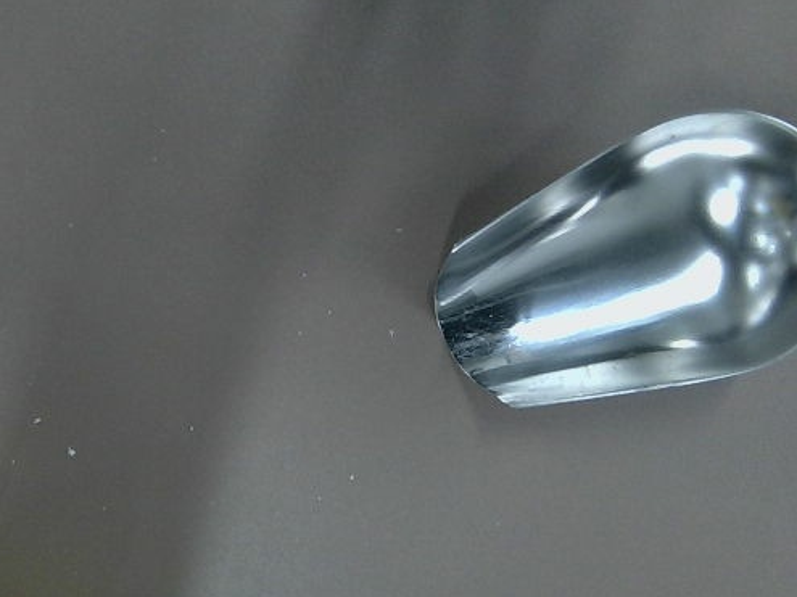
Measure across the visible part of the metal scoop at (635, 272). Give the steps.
Real size ≈ 9.7 cm
Edges: (616, 146), (653, 388)
Apparent size = √((653 - 616)² + (388 - 146)²) = 245 px
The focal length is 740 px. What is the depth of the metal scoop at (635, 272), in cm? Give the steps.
Distance from the camera = focal length · real size / apparent size = 740 · 9.7 / 245 = 29.3 cm
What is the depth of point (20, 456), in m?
0.315
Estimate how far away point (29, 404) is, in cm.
31.4
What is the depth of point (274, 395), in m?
0.313
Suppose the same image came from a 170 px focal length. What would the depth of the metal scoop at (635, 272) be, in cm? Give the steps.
Distance from the camera = focal length · real size / apparent size = 170 · 9.7 / 245 = 6.7 cm
